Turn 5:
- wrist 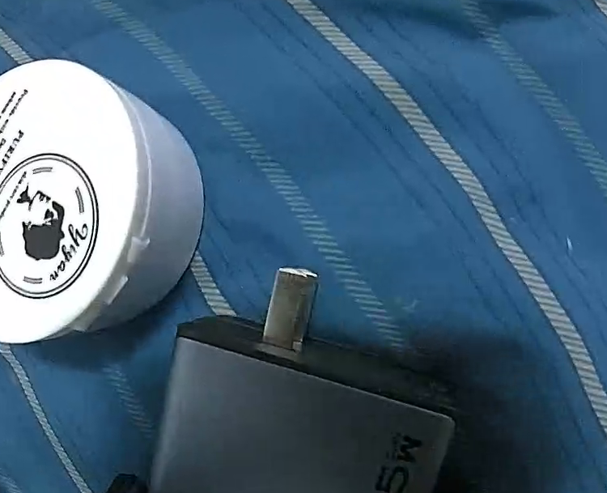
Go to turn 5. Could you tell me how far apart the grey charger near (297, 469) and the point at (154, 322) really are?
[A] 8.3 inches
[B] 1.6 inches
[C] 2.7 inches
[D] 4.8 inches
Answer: [C] 2.7 inches
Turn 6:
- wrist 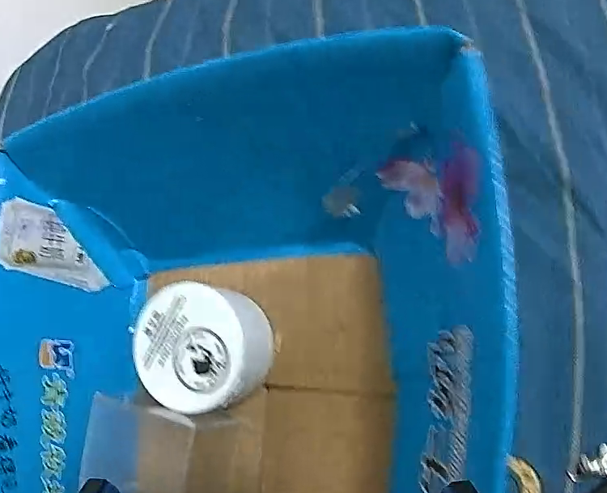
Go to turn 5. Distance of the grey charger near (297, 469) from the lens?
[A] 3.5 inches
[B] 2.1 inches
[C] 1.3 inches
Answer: [A] 3.5 inches
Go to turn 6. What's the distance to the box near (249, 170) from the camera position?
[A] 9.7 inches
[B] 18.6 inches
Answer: [A] 9.7 inches
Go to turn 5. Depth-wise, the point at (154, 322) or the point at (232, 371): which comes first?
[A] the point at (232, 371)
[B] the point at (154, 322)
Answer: [A] the point at (232, 371)
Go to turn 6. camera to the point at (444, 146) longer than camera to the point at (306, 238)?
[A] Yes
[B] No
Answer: [B] No
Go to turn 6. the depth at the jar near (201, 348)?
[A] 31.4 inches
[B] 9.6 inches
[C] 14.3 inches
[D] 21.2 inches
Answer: [B] 9.6 inches
